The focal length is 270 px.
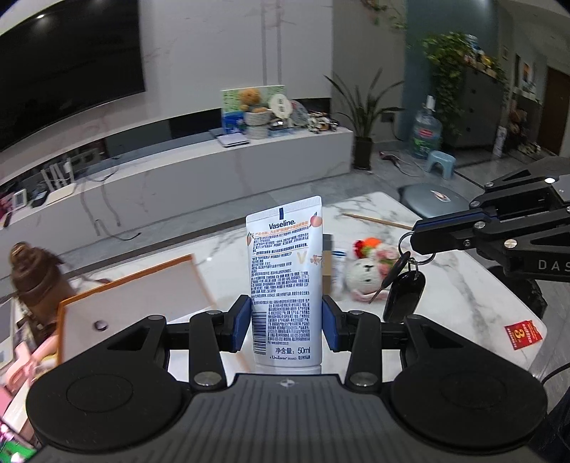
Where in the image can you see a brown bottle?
(32, 274)

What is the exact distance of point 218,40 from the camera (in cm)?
112.4

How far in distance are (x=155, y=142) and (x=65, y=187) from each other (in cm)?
59.2

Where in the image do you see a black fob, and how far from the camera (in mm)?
(404, 289), 171 mm

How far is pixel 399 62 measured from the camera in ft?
5.45

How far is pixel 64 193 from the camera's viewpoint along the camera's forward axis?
1007 mm

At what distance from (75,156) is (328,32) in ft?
5.59

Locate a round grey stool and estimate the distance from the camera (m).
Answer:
(431,205), 0.654 m

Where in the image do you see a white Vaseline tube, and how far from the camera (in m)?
[285,271], 0.147 m

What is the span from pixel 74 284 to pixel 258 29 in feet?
5.00

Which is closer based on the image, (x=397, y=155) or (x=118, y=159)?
(x=118, y=159)

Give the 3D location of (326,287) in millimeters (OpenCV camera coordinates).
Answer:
(60, 74, 397)

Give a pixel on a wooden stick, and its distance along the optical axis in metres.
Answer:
(374,220), 0.586 metres

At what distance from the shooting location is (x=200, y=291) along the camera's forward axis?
14.74 inches

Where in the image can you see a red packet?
(522, 335)

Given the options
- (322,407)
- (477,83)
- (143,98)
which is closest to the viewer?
(322,407)

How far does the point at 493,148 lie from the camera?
2.47m

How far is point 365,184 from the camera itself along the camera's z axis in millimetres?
1612

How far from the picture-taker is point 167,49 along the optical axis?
1.03 m

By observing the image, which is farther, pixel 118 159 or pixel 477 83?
pixel 477 83

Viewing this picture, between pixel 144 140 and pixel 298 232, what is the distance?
1507mm

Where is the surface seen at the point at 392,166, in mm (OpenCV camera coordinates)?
(796, -540, 1850)

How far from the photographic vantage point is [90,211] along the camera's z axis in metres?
1.08
